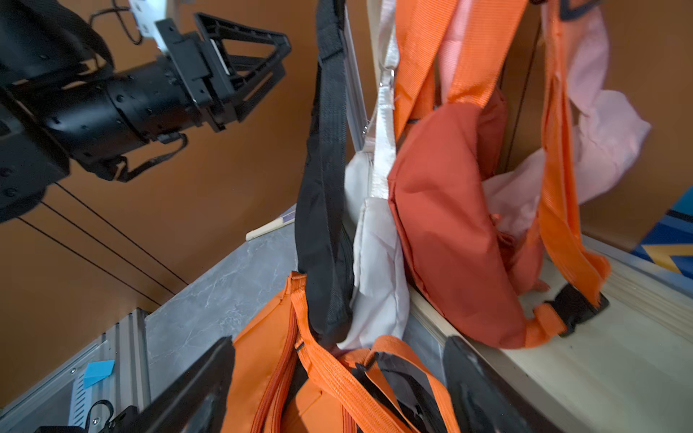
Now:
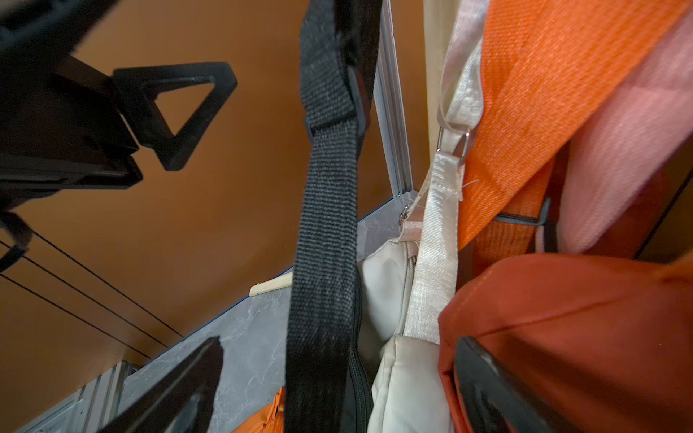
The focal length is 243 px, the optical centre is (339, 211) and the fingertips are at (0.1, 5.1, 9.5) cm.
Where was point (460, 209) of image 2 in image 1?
[393, 115]
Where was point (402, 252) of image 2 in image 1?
[366, 157]
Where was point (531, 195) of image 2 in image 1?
[426, 102]
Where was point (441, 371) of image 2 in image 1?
[389, 202]
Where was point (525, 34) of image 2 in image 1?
[410, 17]
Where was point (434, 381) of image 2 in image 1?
[387, 214]
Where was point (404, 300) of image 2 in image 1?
[369, 183]
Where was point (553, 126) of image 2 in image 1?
[425, 60]
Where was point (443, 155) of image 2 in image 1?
[383, 87]
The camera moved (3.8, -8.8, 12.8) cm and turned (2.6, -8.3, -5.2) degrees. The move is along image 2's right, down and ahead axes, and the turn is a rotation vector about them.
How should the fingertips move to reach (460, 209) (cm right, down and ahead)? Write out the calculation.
Same point in image 1: (393, 115)
Lens distortion: small, but non-square pixels can throw off triangulation
Estimated depth ~ 16.9 cm
Right of the camera = (x - centre x) * depth / focal length = (460 - 339) * 16.9 / 243 = 8.4 cm
Down from the camera = (y - centre y) * depth / focal length = (209 - 211) * 16.9 / 243 = -0.1 cm
From the fingertips = (right, down, depth) - fingertips = (8.4, -0.1, 16.9) - (0.1, 5.1, 9.5) = (8.3, -5.2, 7.4) cm
If I closed now, would that point be between the fingertips? no
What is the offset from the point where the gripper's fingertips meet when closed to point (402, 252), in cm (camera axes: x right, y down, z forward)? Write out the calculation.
Same point in image 1: (366, 157)
Lens distortion: small, but non-square pixels can throw off triangulation
Estimated depth ~ 22.5 cm
Right of the camera ~ 5.9 cm
Down from the camera ~ 3.5 cm
From the fingertips = (right, down, depth) - fingertips = (5.9, 3.5, 22.5) - (0.1, 5.1, 9.5) = (5.8, -1.6, 13.0) cm
If I closed now, would that point be between the fingertips? no
